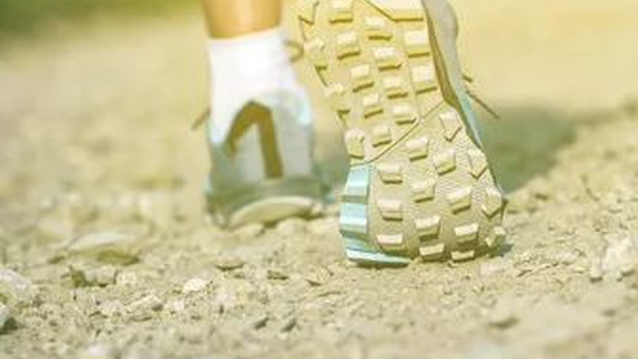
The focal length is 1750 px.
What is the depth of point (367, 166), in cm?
110.2
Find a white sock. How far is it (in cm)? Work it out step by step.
Location: (245, 75)
Opposite edges: (209, 133), (283, 33)
Span in pixels = √((283 - 209)² + (133 - 33)²) = 124 px
Actual span ≈ 9.4 cm
Distance = focal length · actual span / span in pixels = 1750 · 9.4 / 124 = 132.7 cm
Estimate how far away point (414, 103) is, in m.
1.094
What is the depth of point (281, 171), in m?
1.317
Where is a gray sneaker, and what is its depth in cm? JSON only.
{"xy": [397, 101], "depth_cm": 109.3}
